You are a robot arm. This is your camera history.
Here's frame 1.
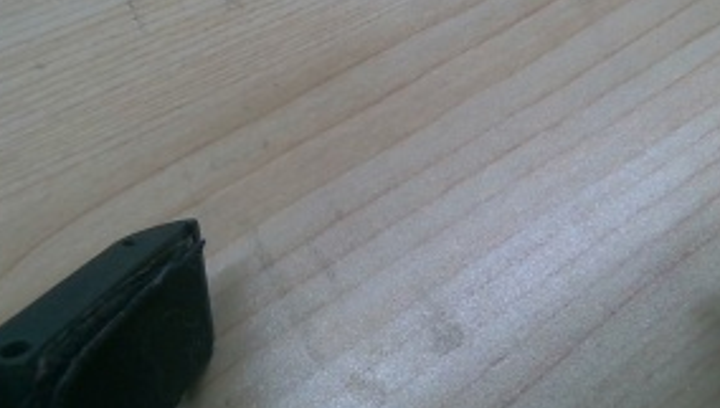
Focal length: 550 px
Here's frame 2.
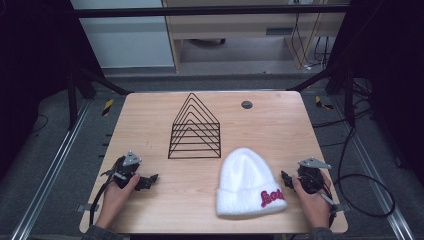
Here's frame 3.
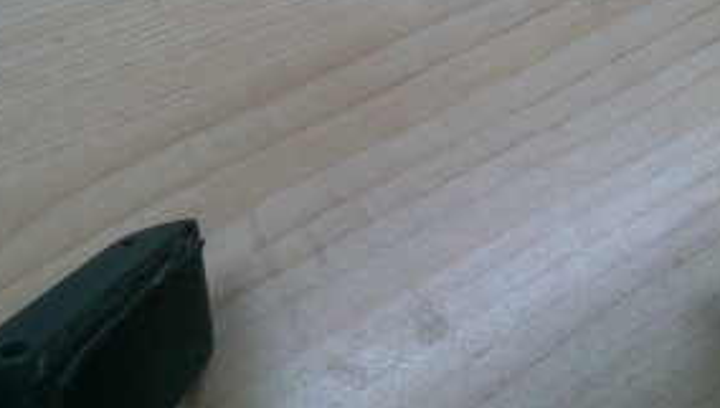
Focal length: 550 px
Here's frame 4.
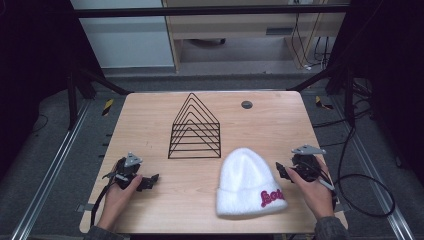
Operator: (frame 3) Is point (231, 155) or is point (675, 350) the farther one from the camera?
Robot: Point (231, 155)
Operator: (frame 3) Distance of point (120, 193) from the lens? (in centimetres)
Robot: About 11.8 cm
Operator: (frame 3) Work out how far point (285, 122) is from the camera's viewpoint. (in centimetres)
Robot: About 12.1 cm
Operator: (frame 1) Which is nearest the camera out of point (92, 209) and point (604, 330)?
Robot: Point (604, 330)
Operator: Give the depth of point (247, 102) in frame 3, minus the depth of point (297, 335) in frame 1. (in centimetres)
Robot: 2.5 cm
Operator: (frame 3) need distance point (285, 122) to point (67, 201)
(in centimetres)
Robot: About 4.7 cm
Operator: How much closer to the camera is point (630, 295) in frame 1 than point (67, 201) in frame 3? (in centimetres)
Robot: 2.2 cm
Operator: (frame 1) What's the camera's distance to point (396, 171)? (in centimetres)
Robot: About 11.3 cm
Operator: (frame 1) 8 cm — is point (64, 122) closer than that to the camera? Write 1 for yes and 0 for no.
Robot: 0
